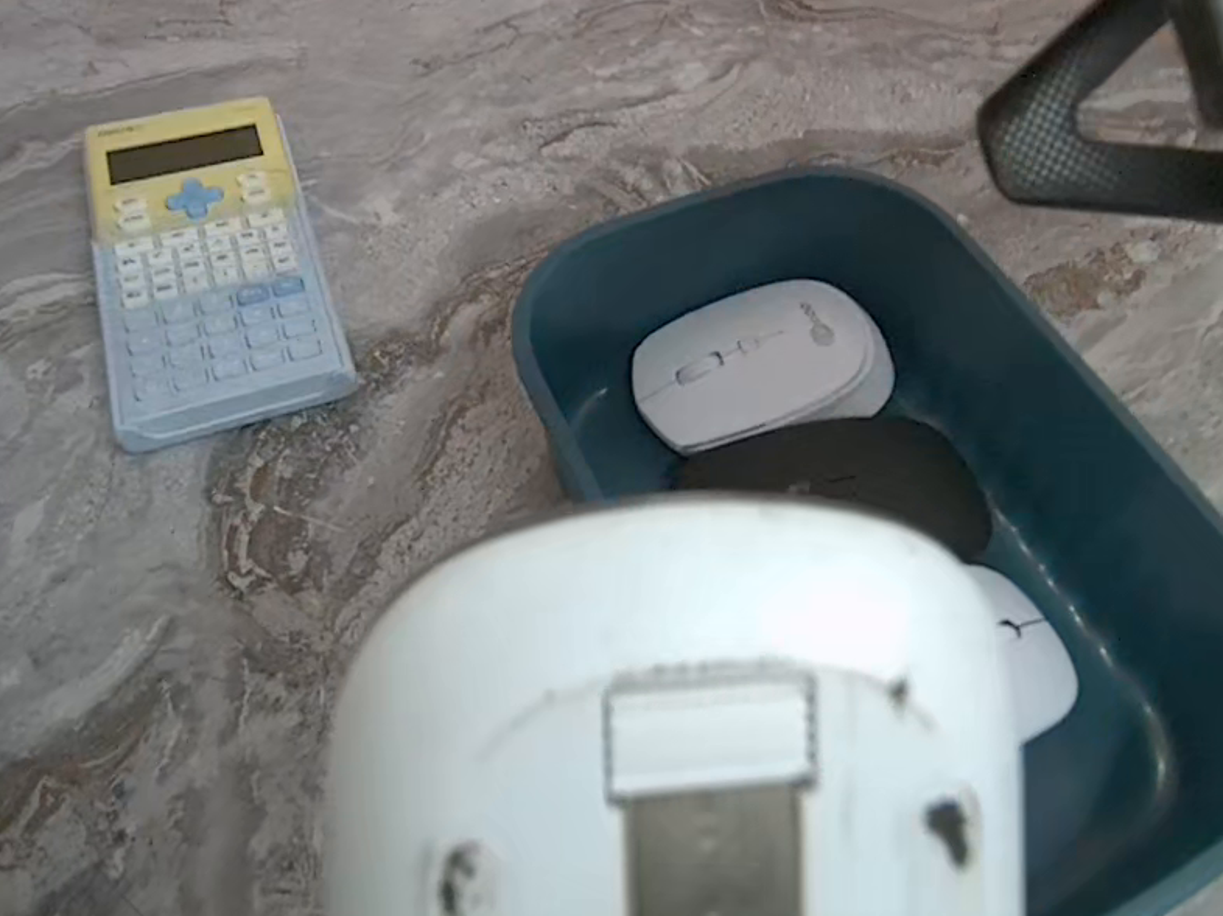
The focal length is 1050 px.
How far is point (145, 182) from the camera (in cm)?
41.8
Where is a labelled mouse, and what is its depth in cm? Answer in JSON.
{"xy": [881, 462], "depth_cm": 36.1}
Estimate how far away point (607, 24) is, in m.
0.541
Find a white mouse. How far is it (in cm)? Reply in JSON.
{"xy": [1046, 702], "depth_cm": 31.6}
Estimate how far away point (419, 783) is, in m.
0.068
